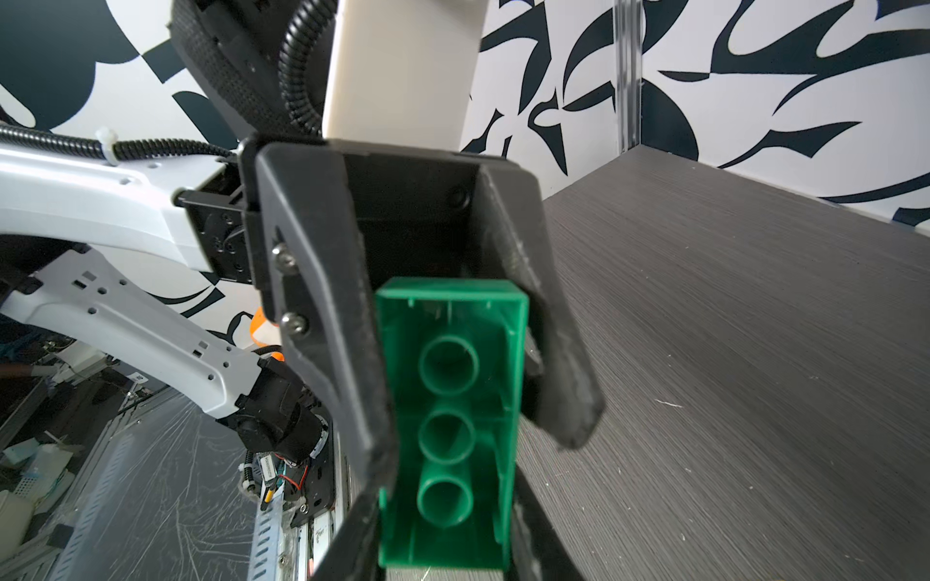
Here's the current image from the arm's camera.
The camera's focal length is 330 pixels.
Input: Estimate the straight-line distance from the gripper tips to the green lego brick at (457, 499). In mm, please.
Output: Around 16 mm, I'd say.
